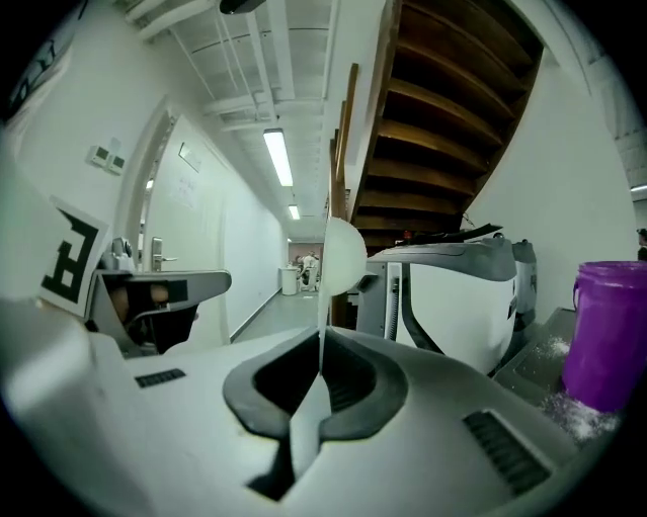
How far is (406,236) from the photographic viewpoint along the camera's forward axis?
4.615 feet

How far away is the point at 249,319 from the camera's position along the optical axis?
209.6 cm

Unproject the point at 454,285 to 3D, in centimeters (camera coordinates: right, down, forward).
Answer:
(36.0, 7.7, 34.4)

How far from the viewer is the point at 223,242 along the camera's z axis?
4.820ft

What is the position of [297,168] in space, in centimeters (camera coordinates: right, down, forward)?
(-44.6, -152.9, 234.0)

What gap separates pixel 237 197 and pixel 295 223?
7.808 feet

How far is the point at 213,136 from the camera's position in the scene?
1048mm

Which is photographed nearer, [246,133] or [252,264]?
[246,133]

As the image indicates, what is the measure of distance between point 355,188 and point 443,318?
40.82 inches

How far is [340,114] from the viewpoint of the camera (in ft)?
3.463

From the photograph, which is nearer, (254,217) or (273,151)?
(273,151)

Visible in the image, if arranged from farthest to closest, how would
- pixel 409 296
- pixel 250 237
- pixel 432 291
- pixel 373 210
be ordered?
pixel 250 237
pixel 373 210
pixel 409 296
pixel 432 291

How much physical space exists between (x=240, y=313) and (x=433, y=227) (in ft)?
8.606

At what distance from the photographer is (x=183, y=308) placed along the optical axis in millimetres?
105

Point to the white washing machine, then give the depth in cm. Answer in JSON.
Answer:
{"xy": [461, 294], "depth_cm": 32.6}

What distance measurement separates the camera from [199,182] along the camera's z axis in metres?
1.024

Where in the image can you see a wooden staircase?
(433, 122)

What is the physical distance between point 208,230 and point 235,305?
3.298 feet

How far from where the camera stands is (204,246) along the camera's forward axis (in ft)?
3.834
